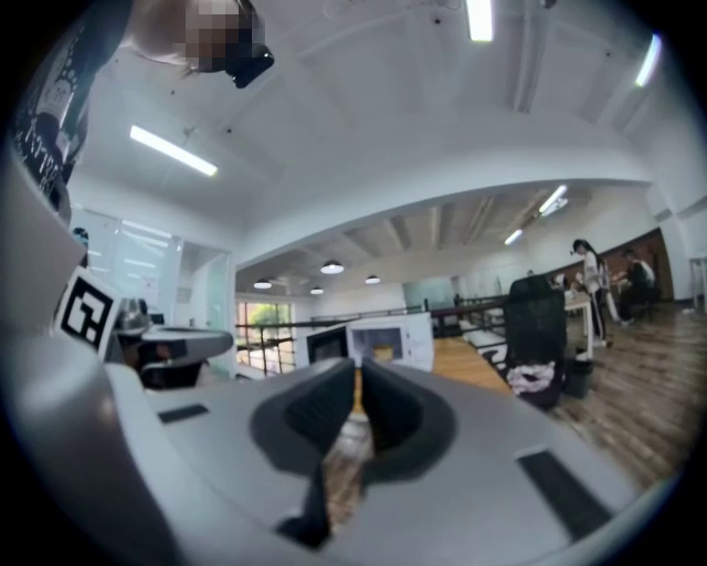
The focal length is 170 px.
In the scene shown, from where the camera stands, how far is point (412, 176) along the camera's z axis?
1721 mm

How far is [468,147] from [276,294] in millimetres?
6841

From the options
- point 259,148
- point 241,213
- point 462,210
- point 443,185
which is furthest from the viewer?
point 462,210

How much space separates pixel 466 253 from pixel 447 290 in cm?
151.9

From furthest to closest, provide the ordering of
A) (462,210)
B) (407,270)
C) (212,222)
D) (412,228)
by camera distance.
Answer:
(407,270)
(412,228)
(462,210)
(212,222)

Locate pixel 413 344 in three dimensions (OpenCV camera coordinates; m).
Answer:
(0.249, 0.289, 0.681)

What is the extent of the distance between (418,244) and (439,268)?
1.220 m

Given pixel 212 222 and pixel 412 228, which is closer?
pixel 212 222

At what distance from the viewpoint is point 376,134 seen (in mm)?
2031

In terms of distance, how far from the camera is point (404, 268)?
241.47 inches

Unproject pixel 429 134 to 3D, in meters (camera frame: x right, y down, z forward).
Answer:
(0.964, -1.932, 1.703)

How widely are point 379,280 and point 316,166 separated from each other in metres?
4.584

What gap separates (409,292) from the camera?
19.687 ft

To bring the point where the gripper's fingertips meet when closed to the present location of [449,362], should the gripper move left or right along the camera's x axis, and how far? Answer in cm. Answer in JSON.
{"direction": "right", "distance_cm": 48.2}

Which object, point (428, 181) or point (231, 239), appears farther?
point (231, 239)

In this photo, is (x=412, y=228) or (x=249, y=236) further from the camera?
(x=412, y=228)

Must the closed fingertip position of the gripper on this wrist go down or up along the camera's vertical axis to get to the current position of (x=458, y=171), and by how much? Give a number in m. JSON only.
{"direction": "up", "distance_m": 1.251}

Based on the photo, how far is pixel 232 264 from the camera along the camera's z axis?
2810mm

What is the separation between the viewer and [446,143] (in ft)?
5.241

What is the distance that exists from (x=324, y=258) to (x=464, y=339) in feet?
19.656

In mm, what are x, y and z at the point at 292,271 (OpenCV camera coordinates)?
(-2540, -284, 6252)

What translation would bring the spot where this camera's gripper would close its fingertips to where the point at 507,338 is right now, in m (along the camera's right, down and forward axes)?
(1.245, 0.443, 0.938)

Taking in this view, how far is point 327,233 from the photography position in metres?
2.198

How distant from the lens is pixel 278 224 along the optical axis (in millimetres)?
2549

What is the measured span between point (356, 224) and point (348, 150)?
1.319 metres

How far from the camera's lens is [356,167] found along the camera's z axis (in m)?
2.083

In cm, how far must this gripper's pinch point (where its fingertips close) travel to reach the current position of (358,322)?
78.3
